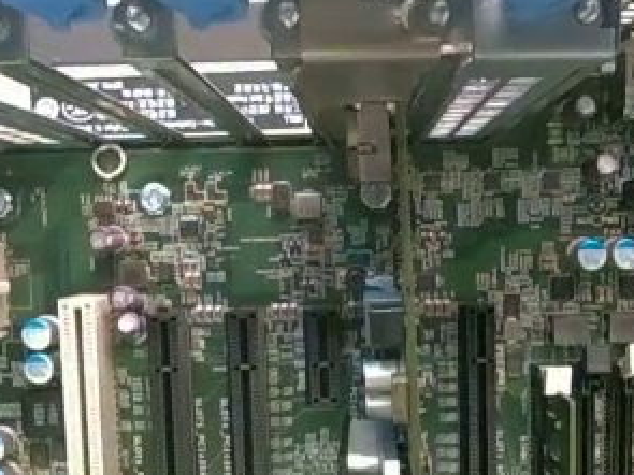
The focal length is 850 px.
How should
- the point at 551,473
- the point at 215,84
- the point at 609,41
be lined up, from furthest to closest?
the point at 551,473 → the point at 215,84 → the point at 609,41

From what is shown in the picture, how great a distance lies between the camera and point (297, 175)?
0.749 ft

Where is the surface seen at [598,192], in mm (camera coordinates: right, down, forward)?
(76, -12, 223)

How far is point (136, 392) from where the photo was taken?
0.230m

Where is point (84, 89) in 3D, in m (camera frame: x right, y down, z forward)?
(-0.039, -0.025, 0.150)

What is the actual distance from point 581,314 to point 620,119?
2.07 inches

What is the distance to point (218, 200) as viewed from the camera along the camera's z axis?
0.229 m

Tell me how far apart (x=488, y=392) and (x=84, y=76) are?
0.439 feet

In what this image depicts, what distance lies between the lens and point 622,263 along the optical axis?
21.7cm

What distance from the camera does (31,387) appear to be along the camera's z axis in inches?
9.07

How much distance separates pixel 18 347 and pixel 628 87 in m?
0.172

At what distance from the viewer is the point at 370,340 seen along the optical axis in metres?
0.170

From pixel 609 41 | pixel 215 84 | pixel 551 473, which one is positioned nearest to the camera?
pixel 609 41

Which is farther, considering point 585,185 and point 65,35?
point 585,185

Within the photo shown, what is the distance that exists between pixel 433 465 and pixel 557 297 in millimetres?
57

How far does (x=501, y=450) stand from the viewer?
0.224 m

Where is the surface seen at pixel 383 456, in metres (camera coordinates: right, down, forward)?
(0.013, 0.042, 0.160)

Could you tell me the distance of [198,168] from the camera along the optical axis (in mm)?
229

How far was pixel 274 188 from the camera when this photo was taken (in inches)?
8.97

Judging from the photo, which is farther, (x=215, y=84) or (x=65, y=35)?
(x=215, y=84)

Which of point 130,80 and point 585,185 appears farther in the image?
point 585,185

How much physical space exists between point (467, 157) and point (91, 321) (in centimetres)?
10.6

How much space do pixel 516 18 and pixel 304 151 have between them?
11.7 centimetres
